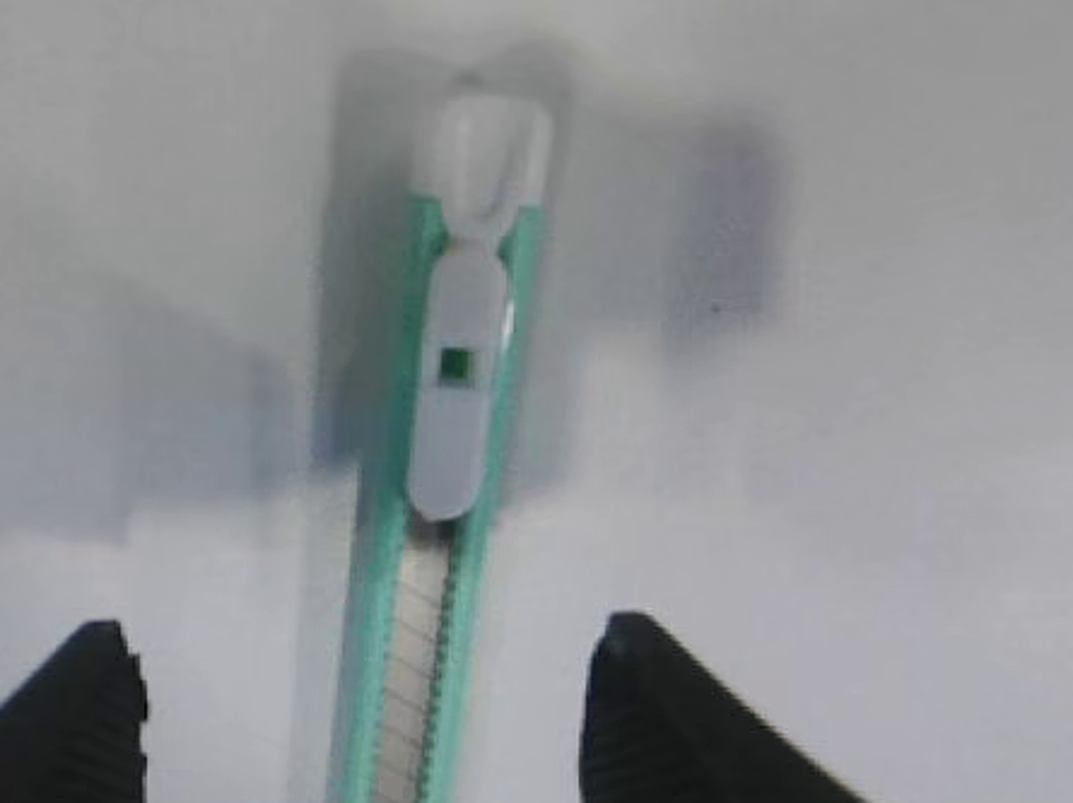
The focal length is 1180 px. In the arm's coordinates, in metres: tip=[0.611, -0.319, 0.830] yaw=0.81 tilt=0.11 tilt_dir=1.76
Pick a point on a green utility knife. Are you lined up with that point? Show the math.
Green utility knife: at (485, 157)
Spot straight below the gripper: (334, 512)
Gap right in the image ≈ 0.017 m
Gap up in the image ≈ 0.046 m
Image right, in the arm's axes = (cos(yaw), sin(yaw)) = (cos(0.81), sin(0.81)) = (0.689, 0.724)
Image up, in the arm's axes = (-sin(yaw), cos(yaw)) = (-0.724, 0.689)
Move = gap right × image right + gap up × image up = 0.017 × (0.689, 0.724) + 0.046 × (-0.724, 0.689) = (-0.022, 0.044) m
Goal = tip + move = (0.611, -0.319) + (-0.022, 0.044) = (0.589, -0.275) m
Distance to move = √((-0.022)² + 0.044²) = 0.049 m
Lined up (within 0.02 m)? 0.049 ≥ 0.02, so no
